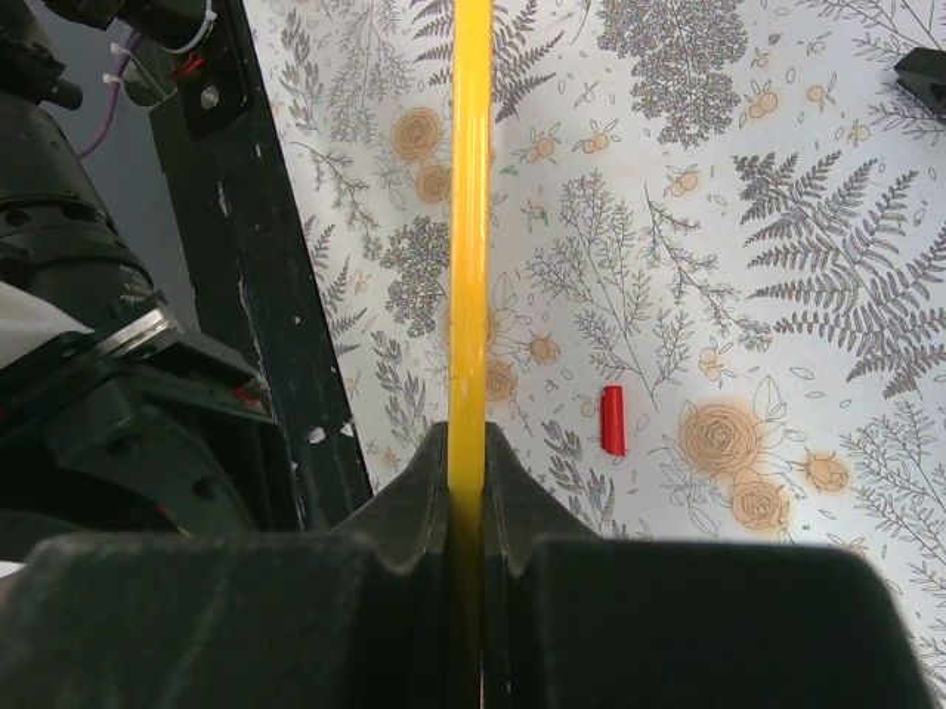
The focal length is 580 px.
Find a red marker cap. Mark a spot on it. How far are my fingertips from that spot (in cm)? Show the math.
Where the fingertips would meet: at (468, 435), depth ≈ 14.9 cm
Red marker cap: at (612, 399), depth ≈ 35.1 cm
Forward = object depth - fingertip depth = 35.1 - 14.9 = 20.2 cm
Right of the fingertips ≈ 8.5 cm
Down from the fingertips ≈ 0.4 cm
Distance = √(forward² + right² + down²) = √(20.2² + 8.5² + 0.4²) = 21.9 cm
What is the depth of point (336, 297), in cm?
43.8
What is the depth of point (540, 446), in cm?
37.3
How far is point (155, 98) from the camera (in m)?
0.524
